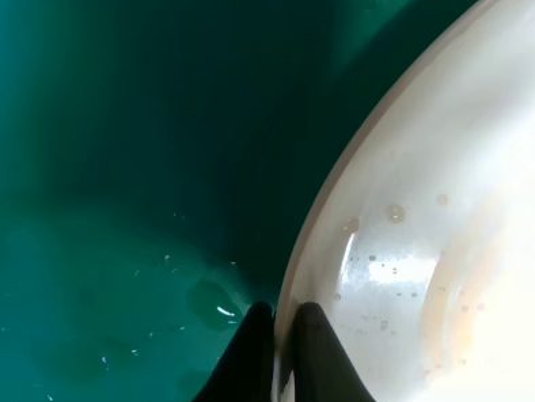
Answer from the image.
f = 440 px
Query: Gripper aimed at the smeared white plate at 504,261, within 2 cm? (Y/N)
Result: N
